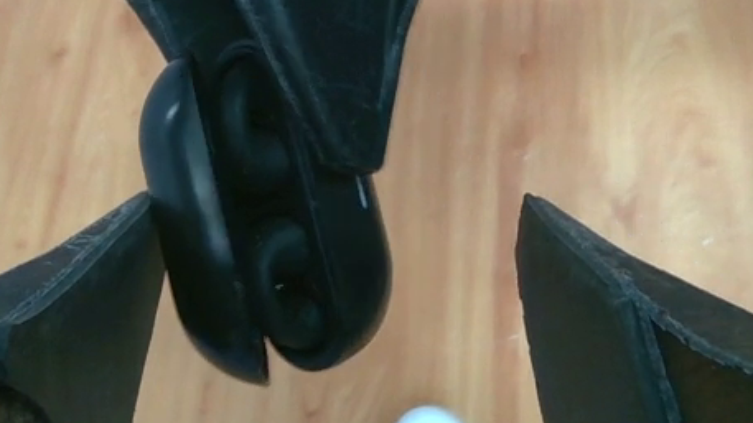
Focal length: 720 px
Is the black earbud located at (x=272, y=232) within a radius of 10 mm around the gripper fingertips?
no
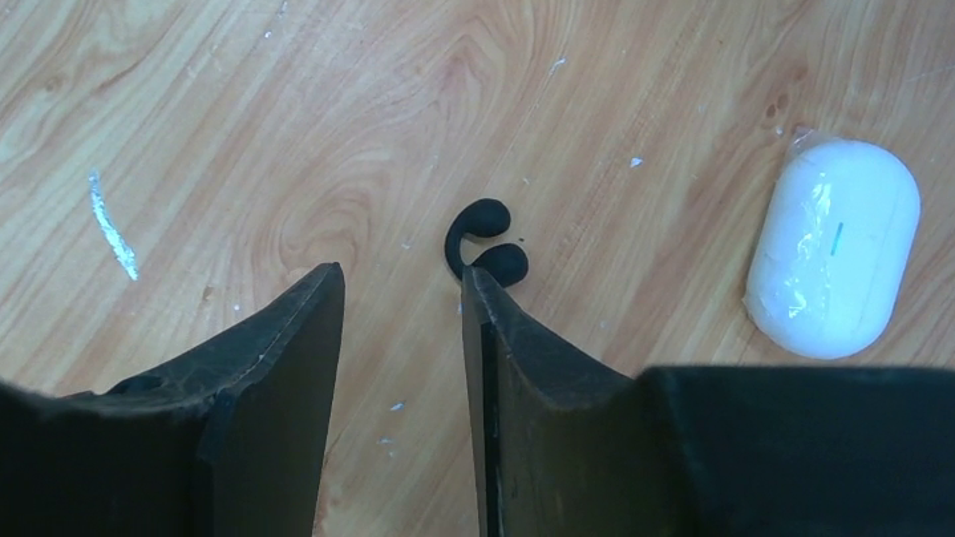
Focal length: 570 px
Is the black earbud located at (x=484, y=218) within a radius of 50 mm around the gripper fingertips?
yes
